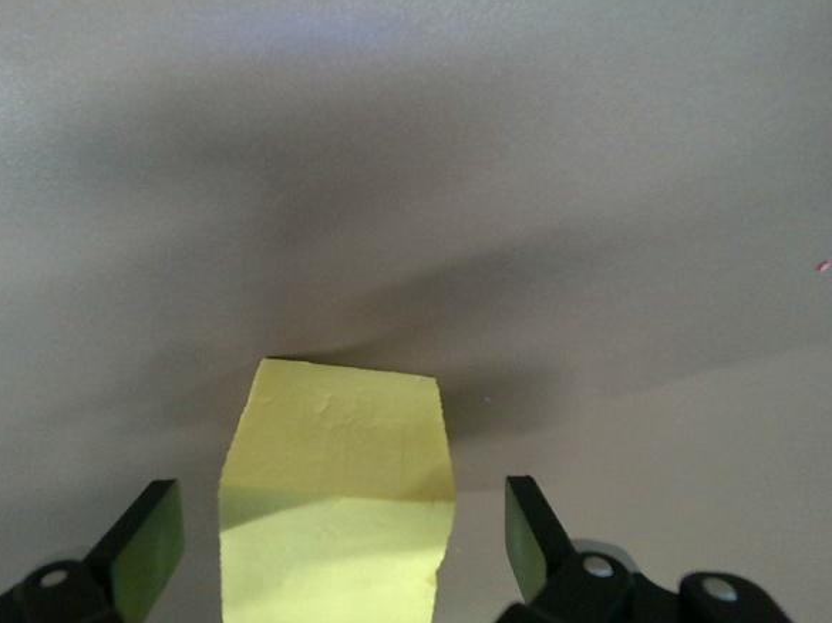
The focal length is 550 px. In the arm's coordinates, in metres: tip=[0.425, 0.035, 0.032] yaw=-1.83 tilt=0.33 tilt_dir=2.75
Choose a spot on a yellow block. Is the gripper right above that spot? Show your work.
Yellow block: at (337, 495)
Where the gripper would land: (344, 484)
Gap right in the image ≈ 0.001 m
Gap up in the image ≈ 0.022 m
Image right, in the arm's axes = (cos(yaw), sin(yaw)) = (cos(-1.83), sin(-1.83)) = (-0.256, -0.967)
Image up, in the arm's axes = (-sin(yaw), cos(yaw)) = (0.967, -0.256)
Move = gap right · image right + gap up · image up = 0.001 · (-0.256, -0.967) + 0.022 · (0.967, -0.256) = (0.021, -0.007) m
Target = tip + move = (0.425, 0.035) + (0.021, -0.007) = (0.446, 0.028) m
Length of the move = √(0.021² + (-0.007)²) = 0.022 m
Lined up (within 0.02 m)? 0.022 ≥ 0.02, so no
